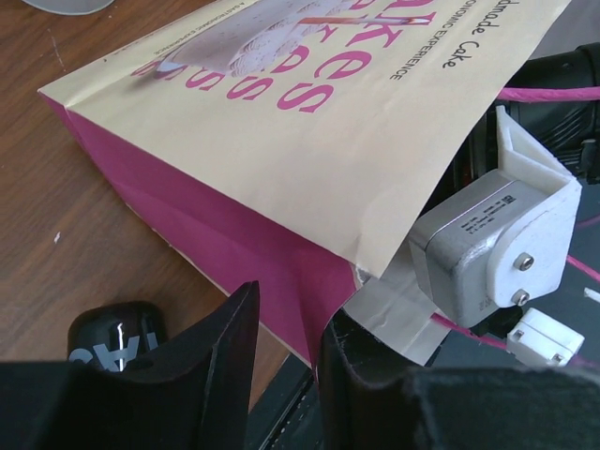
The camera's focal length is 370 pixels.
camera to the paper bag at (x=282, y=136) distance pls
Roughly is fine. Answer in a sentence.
The paper bag sits about 13 centimeters away.
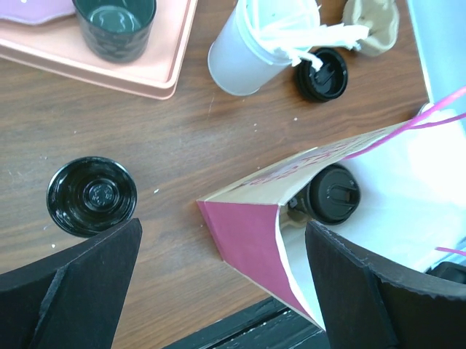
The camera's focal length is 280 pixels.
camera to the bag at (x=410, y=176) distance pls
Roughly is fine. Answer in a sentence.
The bag sits about 33 centimeters away.
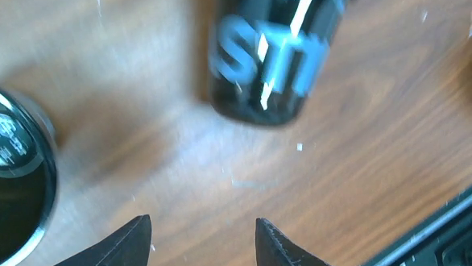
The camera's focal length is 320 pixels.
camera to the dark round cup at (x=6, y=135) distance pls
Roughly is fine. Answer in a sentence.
The dark round cup at (x=6, y=135) sits about 20 centimeters away.
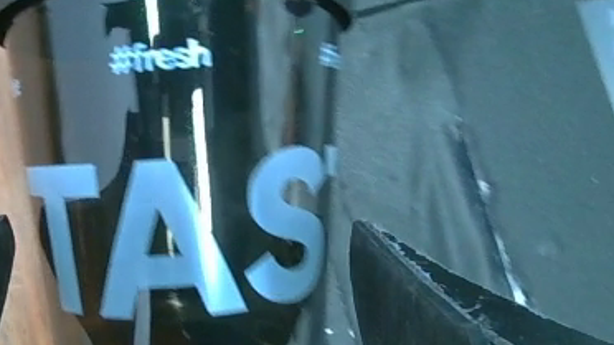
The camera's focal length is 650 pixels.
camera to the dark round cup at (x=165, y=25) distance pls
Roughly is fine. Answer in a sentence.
The dark round cup sits about 12 centimeters away.
